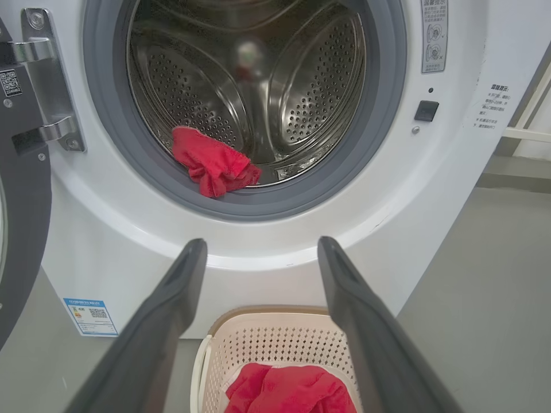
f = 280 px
How far from the camera would you say the drum clothes seen at column 212, row 164 is in mm?
Answer: 394 mm.
Give me the direct distance from the point at column 285, row 254 to the drum clothes seen at column 212, row 164. (Unit: mm)
Answer: 176 mm.
So how far away from us is the point at column 284, row 364 in this picture in mm?
Answer: 515 mm.
Quick one: depth of the point at column 79, row 252 in mm?
Answer: 389 mm.
